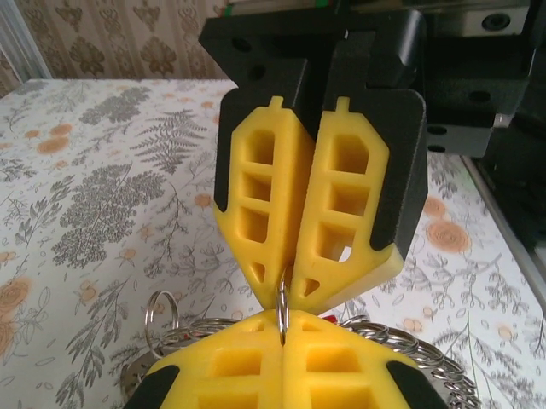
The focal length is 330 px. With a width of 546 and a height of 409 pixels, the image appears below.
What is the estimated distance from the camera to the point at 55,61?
0.649 metres

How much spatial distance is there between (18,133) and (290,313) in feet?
1.817

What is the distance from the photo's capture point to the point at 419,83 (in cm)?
9.4

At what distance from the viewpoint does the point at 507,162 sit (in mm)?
346

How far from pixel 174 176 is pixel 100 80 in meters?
0.350

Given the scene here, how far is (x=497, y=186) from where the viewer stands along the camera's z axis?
1.162 ft

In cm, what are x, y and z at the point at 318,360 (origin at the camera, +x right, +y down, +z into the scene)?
(0.9, 3.4, 7.3)

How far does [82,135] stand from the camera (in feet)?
1.531

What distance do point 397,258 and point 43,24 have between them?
2.518ft

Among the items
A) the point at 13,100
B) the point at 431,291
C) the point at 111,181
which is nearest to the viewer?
the point at 431,291

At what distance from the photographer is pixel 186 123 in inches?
18.87

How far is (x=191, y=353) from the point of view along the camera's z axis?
0.225ft

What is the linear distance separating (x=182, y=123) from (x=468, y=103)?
43.4 cm

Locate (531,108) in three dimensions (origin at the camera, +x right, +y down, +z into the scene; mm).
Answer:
(229, -87, 295)

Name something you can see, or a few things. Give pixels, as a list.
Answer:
- keyring [282,308]

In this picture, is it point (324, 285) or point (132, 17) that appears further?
point (132, 17)

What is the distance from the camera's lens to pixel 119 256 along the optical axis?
1.008 ft

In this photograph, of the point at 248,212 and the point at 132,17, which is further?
the point at 132,17
